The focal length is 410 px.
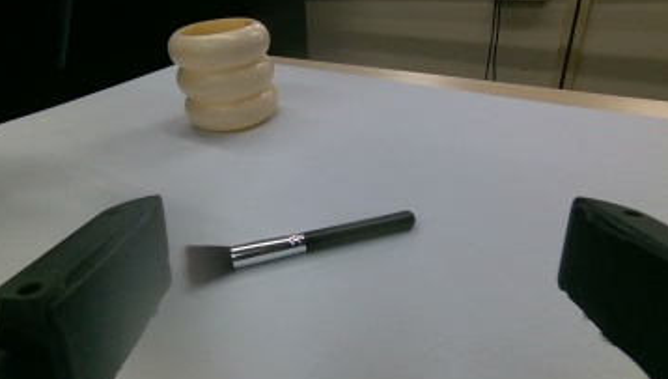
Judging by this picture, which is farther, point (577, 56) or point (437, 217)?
point (577, 56)

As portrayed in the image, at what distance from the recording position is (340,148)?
36.8 cm

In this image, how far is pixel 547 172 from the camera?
307 mm

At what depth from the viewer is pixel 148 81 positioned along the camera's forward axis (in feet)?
2.006

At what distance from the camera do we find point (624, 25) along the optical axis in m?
1.232

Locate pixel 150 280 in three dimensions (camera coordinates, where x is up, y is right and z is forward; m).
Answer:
(-0.018, -0.036, 0.080)

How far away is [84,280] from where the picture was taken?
0.060 meters

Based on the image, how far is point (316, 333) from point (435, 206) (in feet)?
0.421

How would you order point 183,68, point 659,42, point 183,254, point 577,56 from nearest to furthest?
point 183,254 → point 183,68 → point 659,42 → point 577,56

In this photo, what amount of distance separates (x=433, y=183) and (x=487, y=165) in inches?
2.04

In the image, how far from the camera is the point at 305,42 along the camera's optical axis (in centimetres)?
158.3

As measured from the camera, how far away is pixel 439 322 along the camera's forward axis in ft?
0.667

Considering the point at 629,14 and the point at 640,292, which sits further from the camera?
the point at 629,14

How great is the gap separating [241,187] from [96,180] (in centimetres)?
14.2

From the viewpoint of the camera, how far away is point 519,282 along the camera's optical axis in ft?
0.723

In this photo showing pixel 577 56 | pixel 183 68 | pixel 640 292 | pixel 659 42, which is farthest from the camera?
pixel 577 56

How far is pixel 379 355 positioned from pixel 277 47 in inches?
55.17

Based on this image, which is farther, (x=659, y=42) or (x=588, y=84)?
(x=588, y=84)

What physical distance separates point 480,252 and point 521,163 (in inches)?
4.60

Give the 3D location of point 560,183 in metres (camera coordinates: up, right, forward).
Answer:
(0.004, 0.164, 0.295)

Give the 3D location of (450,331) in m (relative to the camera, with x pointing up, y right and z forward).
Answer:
(-0.069, 0.056, 0.198)

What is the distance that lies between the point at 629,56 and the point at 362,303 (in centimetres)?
146.0

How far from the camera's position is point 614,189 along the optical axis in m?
0.284
